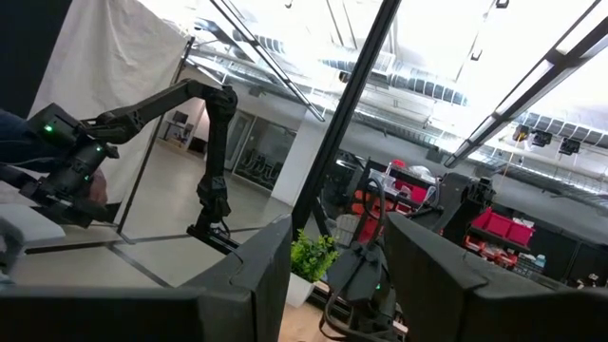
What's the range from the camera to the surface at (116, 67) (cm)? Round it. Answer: About 192 cm.
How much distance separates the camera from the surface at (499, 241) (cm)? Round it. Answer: About 198 cm.
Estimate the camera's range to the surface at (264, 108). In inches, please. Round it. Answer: About 196 in.
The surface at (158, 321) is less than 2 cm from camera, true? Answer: No.
